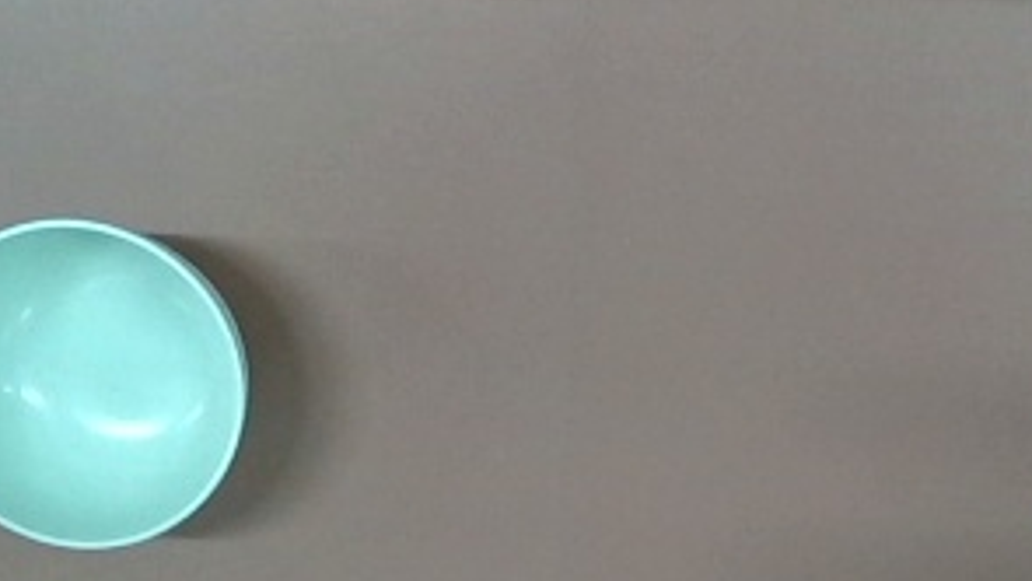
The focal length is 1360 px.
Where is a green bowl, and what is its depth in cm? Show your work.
Position in the image: (75, 362)
Edges: (78, 222), (78, 547)
Size in the image = 547 - 222 = 325 px
Physical size ≈ 13.4 cm
Distance from the camera = focal length · physical size / size in the image = 1360 · 13.4 / 325 = 56.1 cm
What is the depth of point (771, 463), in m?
0.592
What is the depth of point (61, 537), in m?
0.552
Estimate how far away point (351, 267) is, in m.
0.582
